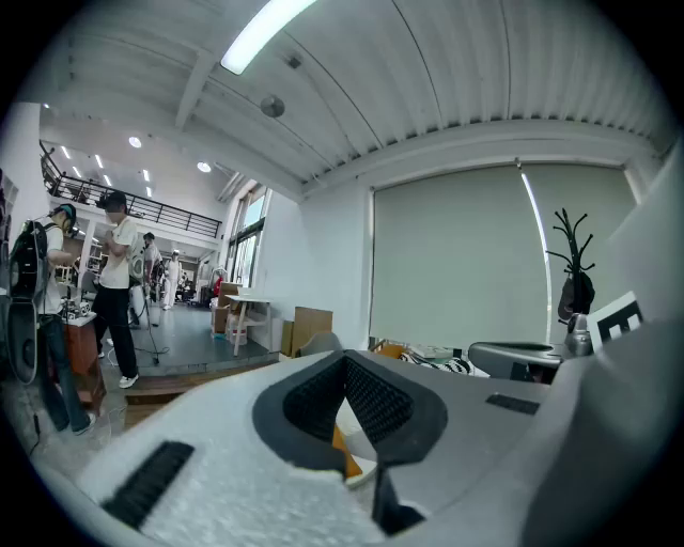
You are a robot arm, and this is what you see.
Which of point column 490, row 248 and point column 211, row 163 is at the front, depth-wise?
Point column 490, row 248.
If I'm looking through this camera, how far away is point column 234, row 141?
4.5 ft.
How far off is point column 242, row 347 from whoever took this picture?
6.7 ft.
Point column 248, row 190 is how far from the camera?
16.4 ft.
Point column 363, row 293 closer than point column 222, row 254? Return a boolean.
True
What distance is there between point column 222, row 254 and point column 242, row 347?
15.0 ft.
